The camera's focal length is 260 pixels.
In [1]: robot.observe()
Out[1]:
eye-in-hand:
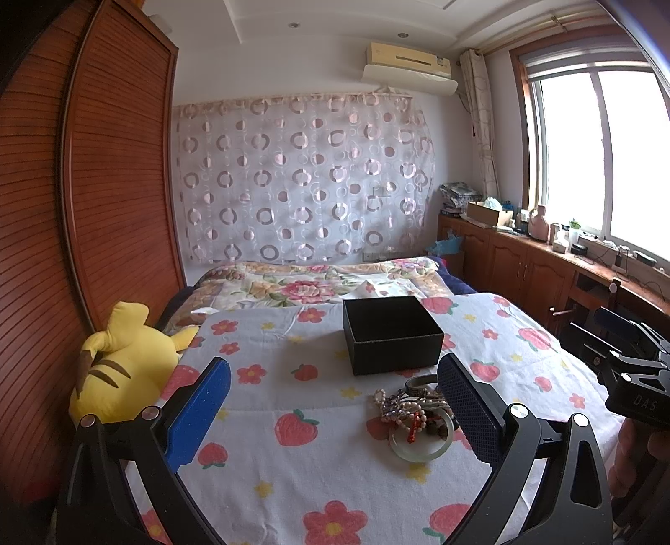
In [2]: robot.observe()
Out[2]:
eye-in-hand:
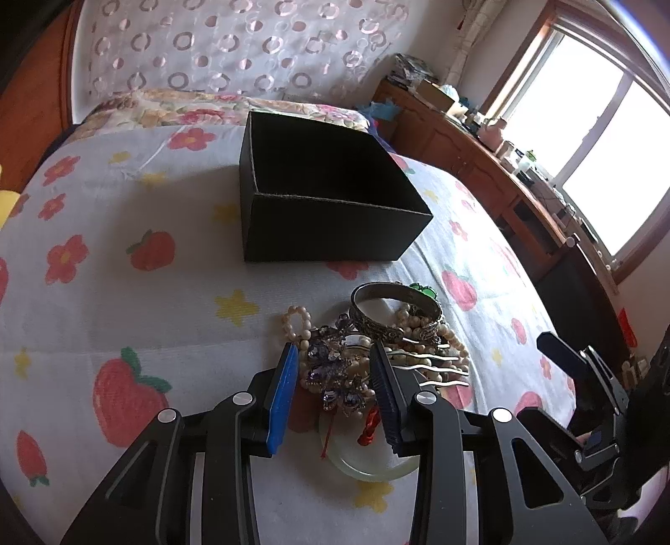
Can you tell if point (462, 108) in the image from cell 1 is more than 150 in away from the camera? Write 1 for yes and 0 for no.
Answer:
0
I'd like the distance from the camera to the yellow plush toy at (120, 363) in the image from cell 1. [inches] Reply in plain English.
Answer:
17.3 in or so.
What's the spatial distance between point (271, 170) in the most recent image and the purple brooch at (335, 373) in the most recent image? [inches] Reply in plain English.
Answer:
Approximately 7.5 in.
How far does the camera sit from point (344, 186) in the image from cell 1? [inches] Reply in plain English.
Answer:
Somewhere near 82.1 in.
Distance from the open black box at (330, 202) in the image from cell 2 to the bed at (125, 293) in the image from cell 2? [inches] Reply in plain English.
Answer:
5.4 in
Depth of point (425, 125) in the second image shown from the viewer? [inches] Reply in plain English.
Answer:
I'd estimate 56.3 in.
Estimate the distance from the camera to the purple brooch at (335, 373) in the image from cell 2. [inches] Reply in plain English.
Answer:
The camera is 4.8 in from the purple brooch at (335, 373) in the image from cell 2.
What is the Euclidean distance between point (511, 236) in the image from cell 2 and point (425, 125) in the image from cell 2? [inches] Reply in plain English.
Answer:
Estimated: 37.1 in.
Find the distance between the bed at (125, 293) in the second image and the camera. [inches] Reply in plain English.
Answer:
4.7 in.
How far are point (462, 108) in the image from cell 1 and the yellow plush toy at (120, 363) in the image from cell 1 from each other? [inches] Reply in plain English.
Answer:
Roughly 119.4 in in a straight line.
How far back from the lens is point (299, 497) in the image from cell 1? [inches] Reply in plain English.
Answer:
I'd estimate 7.0 in.
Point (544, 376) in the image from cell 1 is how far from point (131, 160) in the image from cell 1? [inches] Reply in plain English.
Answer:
About 54.0 in, straight-line.
